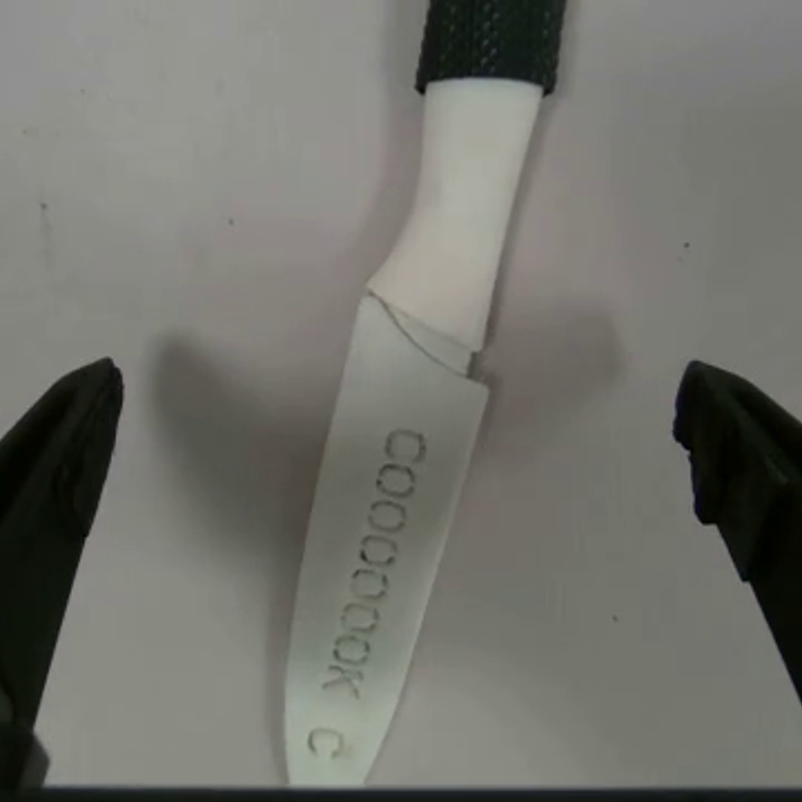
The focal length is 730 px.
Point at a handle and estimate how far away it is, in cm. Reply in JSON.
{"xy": [493, 36], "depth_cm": 11.6}
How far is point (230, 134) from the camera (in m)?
0.134
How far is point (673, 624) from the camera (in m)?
0.151
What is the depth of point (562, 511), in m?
0.147
